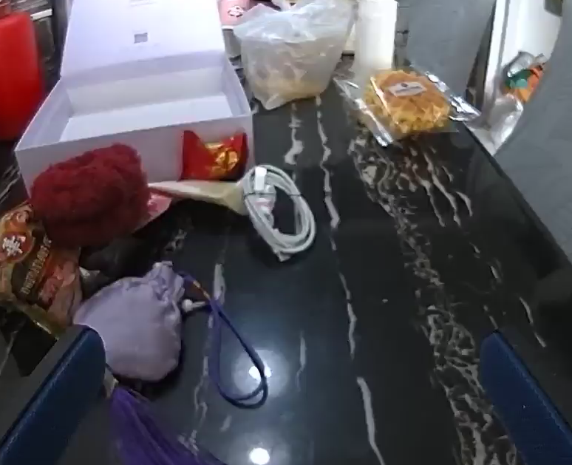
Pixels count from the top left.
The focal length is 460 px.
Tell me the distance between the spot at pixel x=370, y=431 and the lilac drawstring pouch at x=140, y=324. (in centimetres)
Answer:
13.5 cm
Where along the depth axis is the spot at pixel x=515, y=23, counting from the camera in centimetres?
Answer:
180.7 cm
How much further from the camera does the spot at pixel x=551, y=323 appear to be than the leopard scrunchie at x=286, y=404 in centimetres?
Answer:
can't see any leopard scrunchie
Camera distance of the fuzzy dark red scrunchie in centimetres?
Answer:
23.8 cm
